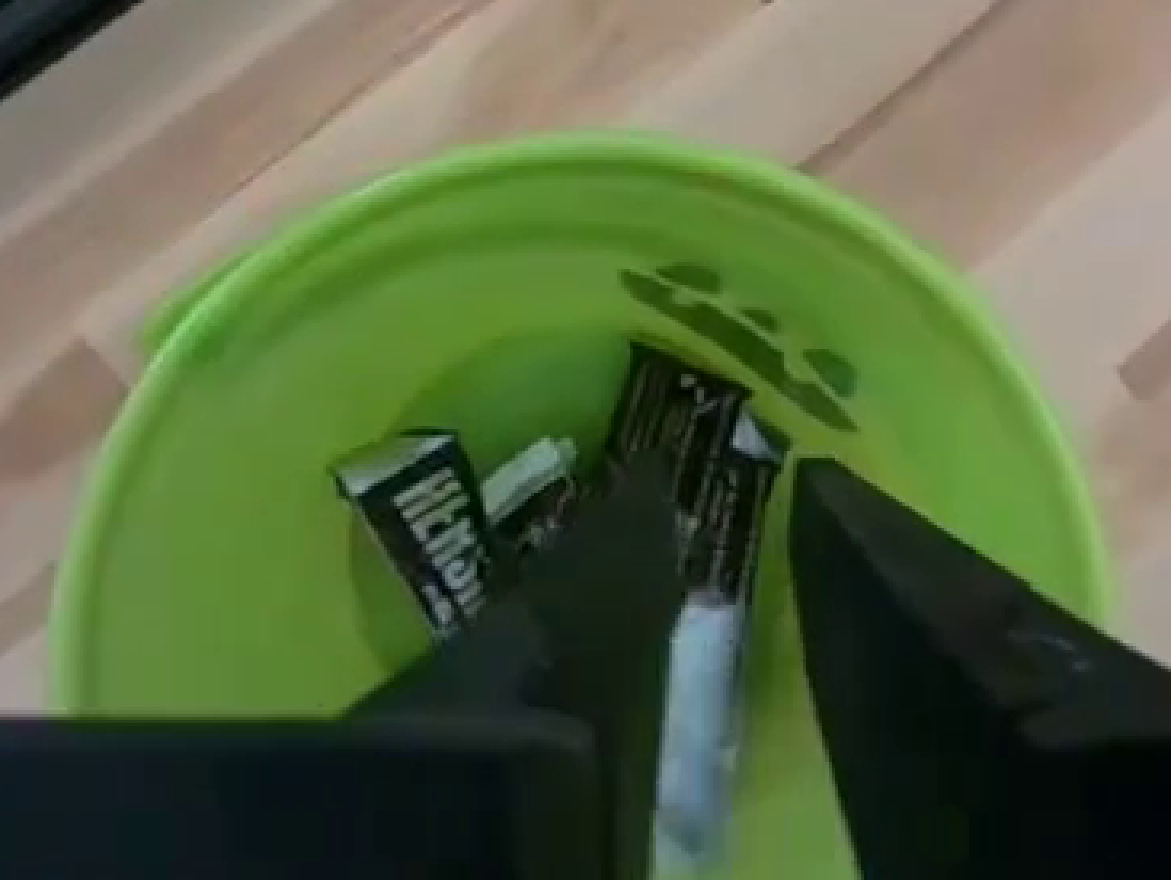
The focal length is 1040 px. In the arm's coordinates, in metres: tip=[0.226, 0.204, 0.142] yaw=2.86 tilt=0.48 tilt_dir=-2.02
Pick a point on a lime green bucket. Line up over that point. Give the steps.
Lime green bucket: at (443, 305)
Spot straight below the gripper: (632, 472)
Error right in the picture ≈ -0.040 m
Error up in the picture ≈ 0.033 m
Picture right, in the arm's axes = (cos(yaw), sin(yaw)) = (cos(2.86), sin(2.86)) = (-0.961, 0.278)
Picture up, in the arm's axes = (-sin(yaw), cos(yaw)) = (-0.278, -0.961)
Move = error right · picture right + error up · picture up = -0.040 · (-0.961, 0.278) + 0.033 · (-0.278, -0.961) = (0.029, -0.043) m
Goal = tip + move = (0.226, 0.204) + (0.029, -0.043) = (0.255, 0.161) m
Distance to move = √(0.029² + (-0.043)²) = 0.052 m
Lined up before moving (within 0.02 m)? 0.052 ≥ 0.02, so no
